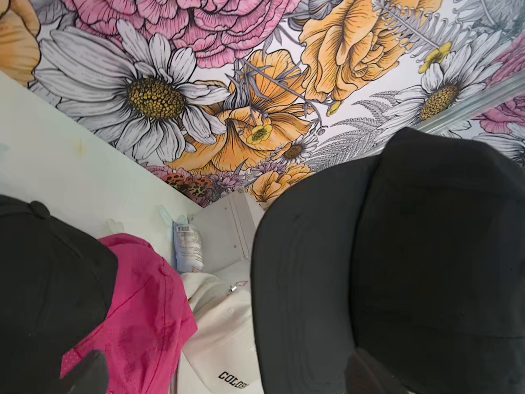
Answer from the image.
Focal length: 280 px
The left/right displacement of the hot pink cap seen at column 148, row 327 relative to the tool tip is 0.097 metres to the left.
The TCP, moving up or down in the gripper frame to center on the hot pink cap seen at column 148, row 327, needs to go 0.182 metres down.
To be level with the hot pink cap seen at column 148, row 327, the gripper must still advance 0.175 metres.
